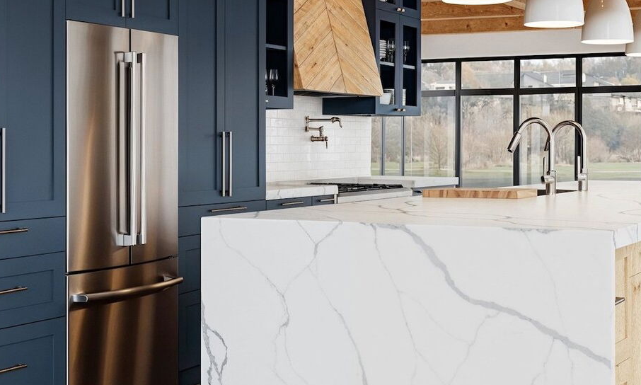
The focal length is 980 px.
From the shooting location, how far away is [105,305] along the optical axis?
4.36 meters

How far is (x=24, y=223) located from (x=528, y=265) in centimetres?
213

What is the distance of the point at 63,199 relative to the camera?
4.13 meters

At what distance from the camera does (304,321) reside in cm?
320

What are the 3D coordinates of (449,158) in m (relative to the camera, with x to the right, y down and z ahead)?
(1.79, -0.47, 13.50)

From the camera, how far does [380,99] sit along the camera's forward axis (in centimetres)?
720

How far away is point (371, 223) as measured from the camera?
3.08m

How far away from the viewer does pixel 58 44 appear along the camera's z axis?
4118 mm

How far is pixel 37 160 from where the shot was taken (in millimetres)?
4014

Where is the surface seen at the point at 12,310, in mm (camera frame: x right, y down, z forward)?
(-1234, 473, 3940)

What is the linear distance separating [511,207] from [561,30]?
29.8 ft

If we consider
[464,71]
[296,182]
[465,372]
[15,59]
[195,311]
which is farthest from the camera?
[464,71]

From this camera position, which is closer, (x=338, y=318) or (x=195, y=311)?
(x=338, y=318)

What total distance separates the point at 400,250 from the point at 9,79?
1.82 meters

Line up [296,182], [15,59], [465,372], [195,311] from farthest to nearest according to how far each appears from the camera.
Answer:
[296,182]
[195,311]
[15,59]
[465,372]

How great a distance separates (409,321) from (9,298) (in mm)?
1766

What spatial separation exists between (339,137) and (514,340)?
186 inches

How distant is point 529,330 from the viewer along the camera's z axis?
9.29ft

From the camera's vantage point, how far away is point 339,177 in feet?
24.5

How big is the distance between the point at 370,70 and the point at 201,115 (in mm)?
2164

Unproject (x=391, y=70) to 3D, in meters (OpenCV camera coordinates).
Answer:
(0.54, -0.92, 7.40)

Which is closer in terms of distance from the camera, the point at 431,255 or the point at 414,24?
the point at 431,255

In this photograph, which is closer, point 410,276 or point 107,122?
point 410,276
